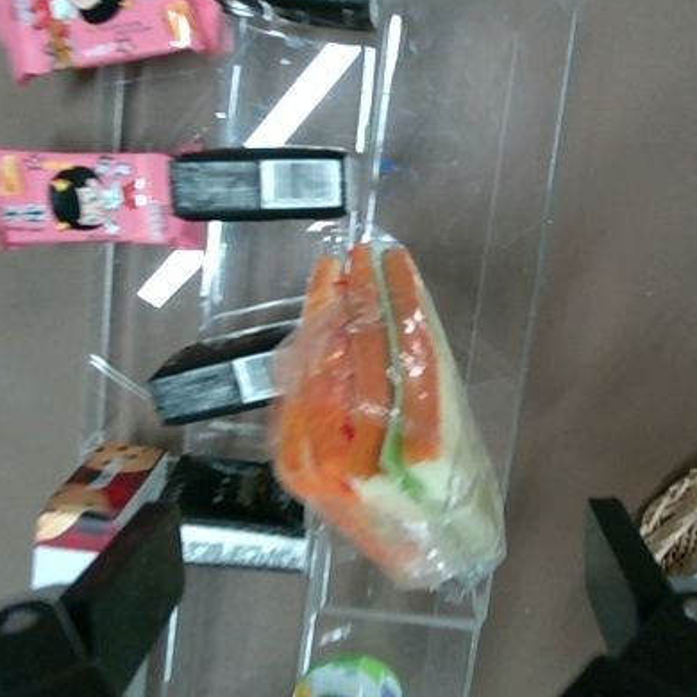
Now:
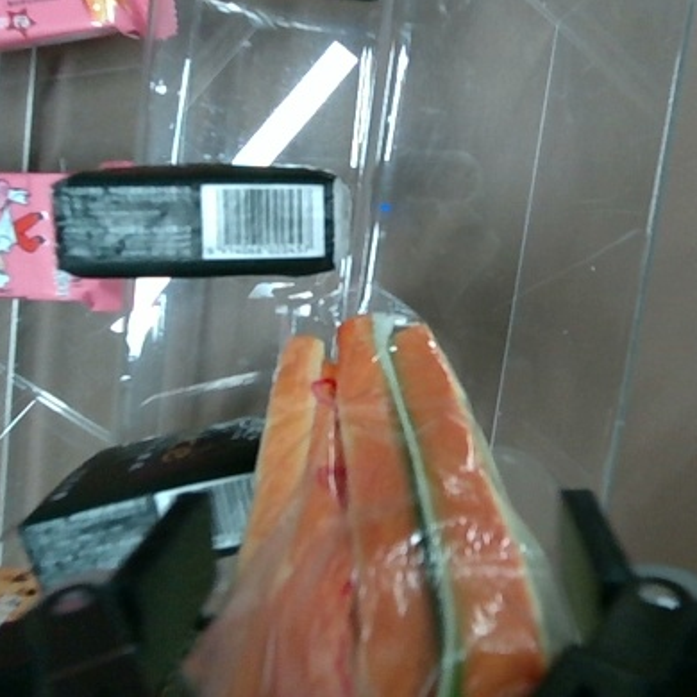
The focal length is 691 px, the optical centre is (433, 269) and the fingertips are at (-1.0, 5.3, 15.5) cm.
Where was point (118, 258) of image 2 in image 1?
[209, 208]
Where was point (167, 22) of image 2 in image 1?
[226, 44]
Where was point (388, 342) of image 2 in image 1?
[380, 258]
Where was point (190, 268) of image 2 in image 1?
[253, 214]
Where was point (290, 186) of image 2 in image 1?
[317, 161]
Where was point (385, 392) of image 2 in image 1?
[375, 285]
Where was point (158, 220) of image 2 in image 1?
[234, 183]
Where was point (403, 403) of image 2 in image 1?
[385, 290]
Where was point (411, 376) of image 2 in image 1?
[393, 276]
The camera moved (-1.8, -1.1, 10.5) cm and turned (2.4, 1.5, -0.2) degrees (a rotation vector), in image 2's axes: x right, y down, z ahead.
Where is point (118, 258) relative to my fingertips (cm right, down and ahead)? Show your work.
In image 1: (209, 208)
Lens distortion: small
Corrected for the turn = (209, 208) rotated by (-2.4, -1.5, 0.2) degrees = (190, 236)
Parallax in x = 190 − 118 = 72 px
Pixels from centre = 190 − 433 = -243 px
Depth = (focal length × move right − pixels from centre × move ahead) / parallax = (691 × (-1.8) − (-243) × 10.5) / 72 = (-1243.8 − (-2551.5)) / 72 = 1307.7 / 72 = 18.2 cm
Right of the camera = (x − centre x) × depth / focal length = (118 − 433) × 18.2 / 691 = -8.3 cm
Down from the camera = (y − centre y) × depth / focal length = (258 − 269) × 18.2 / 691 = -0.3 cm
From the fingertips = (right, down, depth) − fingertips = (-8.3, -0.3, 18.2) − (-1.0, 5.3, 15.5) = (-7.3, -5.6, 2.7) cm
Would the fingertips close on that exact spot? no
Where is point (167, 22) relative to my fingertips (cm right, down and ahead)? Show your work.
In image 1: (226, 44)
Lens distortion: small
Corrected for the turn = (226, 44) rotated by (-2.4, -1.5, 0.2) degrees = (210, 73)
Parallax in y = 73 − 22 = 51 px
Pixels from centre = 73 − 269 = -196 px
Depth = (focal length × move down − pixels from centre × move ahead) / parallax = (691 × (-1.1) − (-196) × 10.5) / 51 = (-760.1 − (-2058)) / 51 = 1297.9 / 51 = 25.4 cm
Right of the camera = (x − centre x) × depth / focal length = (167 − 433) × 25.4 / 691 = -9.8 cm
Down from the camera = (y − centre y) × depth / focal length = (22 − 269) × 25.4 / 691 = -9.1 cm
From the fingertips = (right, down, depth) − fingertips = (-9.8, -9.1, 25.4) − (-1.0, 5.3, 15.5) = (-8.8, -14.4, 9.9) cm
Would the fingertips close on that exact spot? no
